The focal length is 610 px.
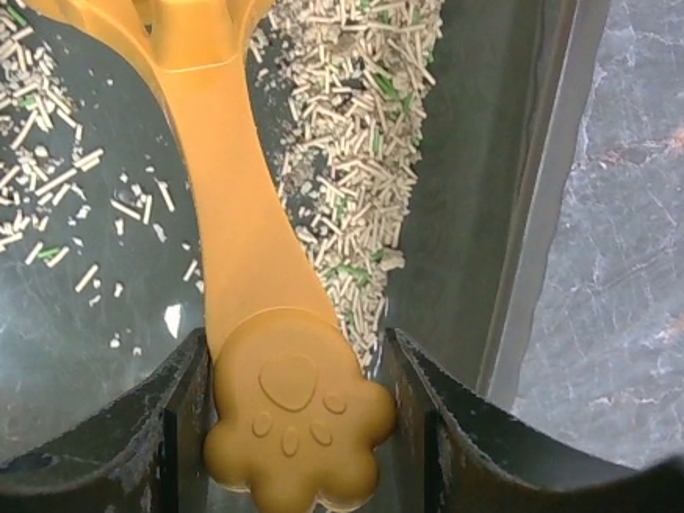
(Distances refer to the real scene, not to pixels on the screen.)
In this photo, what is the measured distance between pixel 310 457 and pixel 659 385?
291 millimetres

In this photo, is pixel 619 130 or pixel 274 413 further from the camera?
pixel 619 130

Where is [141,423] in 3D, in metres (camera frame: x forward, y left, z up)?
(0.089, 0.030, -0.025)

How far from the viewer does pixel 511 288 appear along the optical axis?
0.183 metres

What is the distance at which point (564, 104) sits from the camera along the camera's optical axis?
6.62 inches

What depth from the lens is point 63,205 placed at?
21.1 cm

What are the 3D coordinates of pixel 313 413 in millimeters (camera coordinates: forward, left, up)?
(121, 6, -31)

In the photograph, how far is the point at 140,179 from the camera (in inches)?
8.62

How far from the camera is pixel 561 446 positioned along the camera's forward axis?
8.4 cm

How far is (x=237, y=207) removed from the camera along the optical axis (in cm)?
13.8

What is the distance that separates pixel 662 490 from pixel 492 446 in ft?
0.136

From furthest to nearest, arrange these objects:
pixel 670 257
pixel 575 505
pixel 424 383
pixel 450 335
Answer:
pixel 670 257 > pixel 450 335 > pixel 424 383 > pixel 575 505

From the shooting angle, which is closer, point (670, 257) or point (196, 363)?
point (196, 363)

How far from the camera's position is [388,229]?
0.253 metres

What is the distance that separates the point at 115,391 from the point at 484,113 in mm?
180

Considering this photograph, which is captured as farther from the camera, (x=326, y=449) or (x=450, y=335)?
(x=450, y=335)

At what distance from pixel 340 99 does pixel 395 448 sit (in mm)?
146

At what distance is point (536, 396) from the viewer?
31.3cm

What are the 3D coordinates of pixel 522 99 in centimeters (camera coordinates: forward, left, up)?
(22.2, -6.4, 5.6)

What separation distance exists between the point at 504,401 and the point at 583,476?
0.133 meters

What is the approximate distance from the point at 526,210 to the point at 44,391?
18.1 centimetres

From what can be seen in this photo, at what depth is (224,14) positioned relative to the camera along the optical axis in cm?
13.7

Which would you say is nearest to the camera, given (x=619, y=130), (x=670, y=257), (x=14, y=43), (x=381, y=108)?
(x=14, y=43)
